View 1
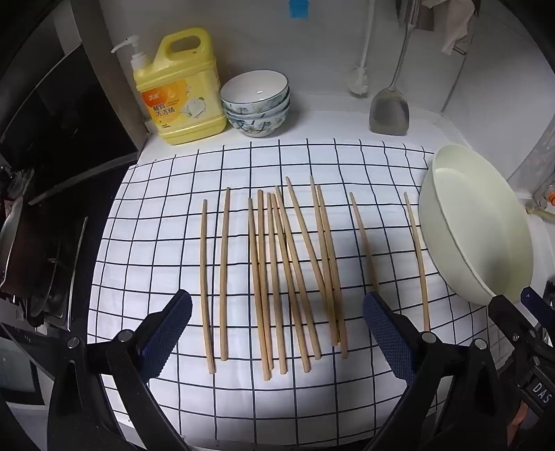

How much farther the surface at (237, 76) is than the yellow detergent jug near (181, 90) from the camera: 46 mm.
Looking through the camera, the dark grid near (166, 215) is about 297 mm away.
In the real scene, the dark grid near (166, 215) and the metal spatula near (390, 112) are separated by 441 mm, point to point.
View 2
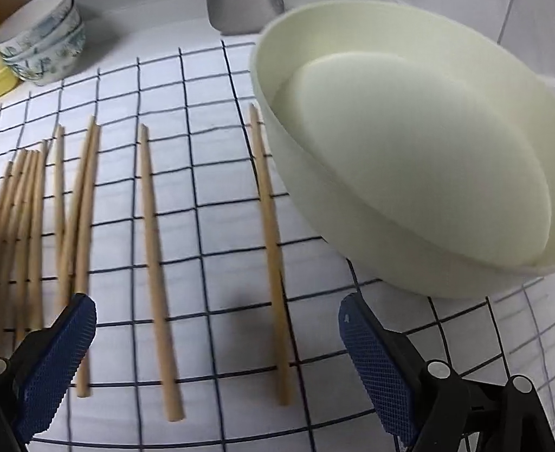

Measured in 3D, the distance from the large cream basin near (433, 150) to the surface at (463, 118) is 69 mm.
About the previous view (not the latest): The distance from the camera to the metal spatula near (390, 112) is 320 mm.
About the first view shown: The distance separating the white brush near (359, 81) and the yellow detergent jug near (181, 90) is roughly 339 mm.
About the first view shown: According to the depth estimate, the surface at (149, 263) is 263 mm from the camera.
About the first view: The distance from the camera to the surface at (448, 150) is 263 mm.
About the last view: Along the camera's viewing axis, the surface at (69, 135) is 274 mm out.
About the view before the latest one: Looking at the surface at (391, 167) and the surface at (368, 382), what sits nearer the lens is the surface at (368, 382).
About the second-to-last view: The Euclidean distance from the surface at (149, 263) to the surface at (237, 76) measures 351 mm.
